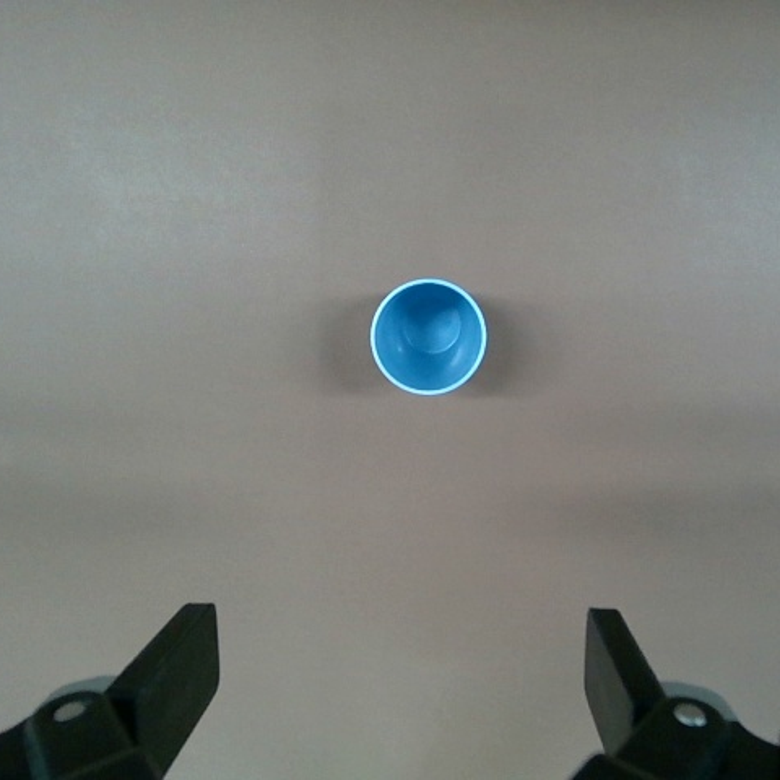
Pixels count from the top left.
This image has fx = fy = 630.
### In the wrist-mounted camera's picture, how far above or below the tool's aim does the light-blue cup appear?
6.6 cm up

### How far does the arm still need to advance before the fingertips are even with the light-blue cup?
about 35.8 cm

